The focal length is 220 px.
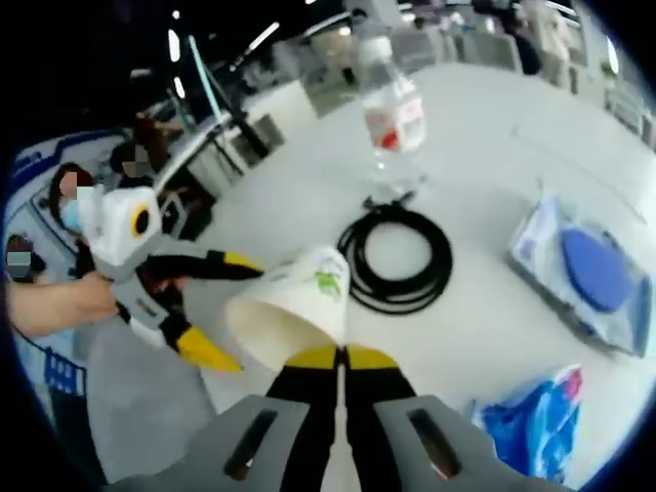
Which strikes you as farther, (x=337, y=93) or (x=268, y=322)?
(x=337, y=93)

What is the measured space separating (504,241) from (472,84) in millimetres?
549

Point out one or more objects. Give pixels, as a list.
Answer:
- crinkly blue bag [530, 427]

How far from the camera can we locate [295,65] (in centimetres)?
341.9

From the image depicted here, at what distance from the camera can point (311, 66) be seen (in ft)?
10.818

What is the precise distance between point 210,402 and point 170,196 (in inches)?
66.17

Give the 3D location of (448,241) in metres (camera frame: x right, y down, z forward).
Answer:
(0.100, -0.007, 0.181)

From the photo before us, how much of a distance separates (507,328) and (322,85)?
16.283 feet

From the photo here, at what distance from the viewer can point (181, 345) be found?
0.117m

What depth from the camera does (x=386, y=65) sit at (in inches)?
5.26

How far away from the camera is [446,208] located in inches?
8.34

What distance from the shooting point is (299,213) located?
29.7 centimetres

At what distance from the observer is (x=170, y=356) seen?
0.242m

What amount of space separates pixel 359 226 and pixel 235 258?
0.138 meters

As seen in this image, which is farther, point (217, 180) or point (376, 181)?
point (217, 180)

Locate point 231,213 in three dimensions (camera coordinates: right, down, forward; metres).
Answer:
(-0.209, -0.069, 0.385)

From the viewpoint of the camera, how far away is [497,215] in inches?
7.16

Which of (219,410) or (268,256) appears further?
(268,256)
